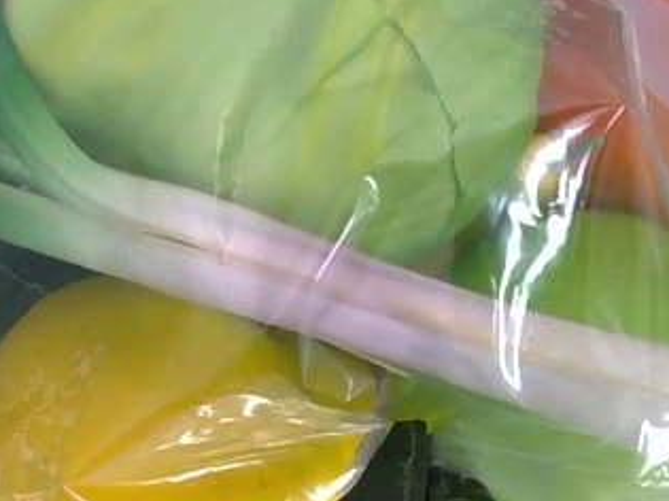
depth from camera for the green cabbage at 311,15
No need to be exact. The depth is 0.13 m.
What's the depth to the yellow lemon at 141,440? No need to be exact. I'd estimate 0.14 m.
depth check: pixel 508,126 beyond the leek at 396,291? Yes.
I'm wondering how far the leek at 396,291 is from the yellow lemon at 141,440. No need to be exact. I'd say 0.05 m.
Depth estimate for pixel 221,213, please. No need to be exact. Roughly 0.12 m from the viewpoint.
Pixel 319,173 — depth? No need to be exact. Roughly 0.13 m from the viewpoint.
